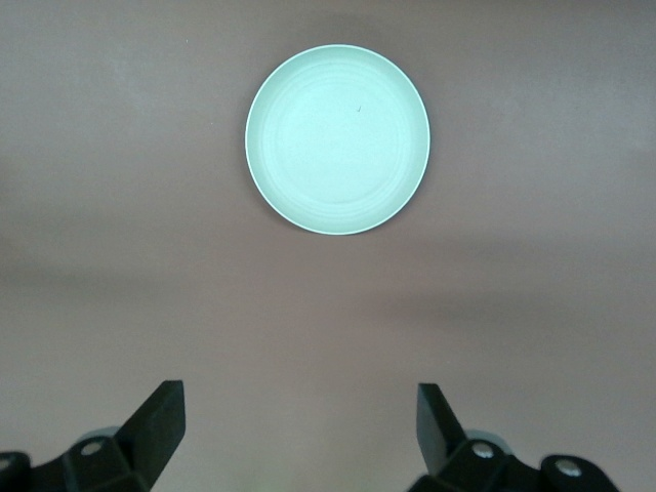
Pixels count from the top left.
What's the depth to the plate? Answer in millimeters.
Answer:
roughly 502 millimetres
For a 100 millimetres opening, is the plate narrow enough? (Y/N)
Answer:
N
